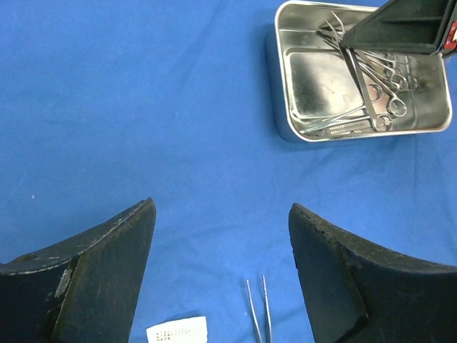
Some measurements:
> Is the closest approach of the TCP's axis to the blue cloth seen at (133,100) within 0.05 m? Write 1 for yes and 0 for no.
0
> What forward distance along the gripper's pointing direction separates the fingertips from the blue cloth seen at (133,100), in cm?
~16.6 cm
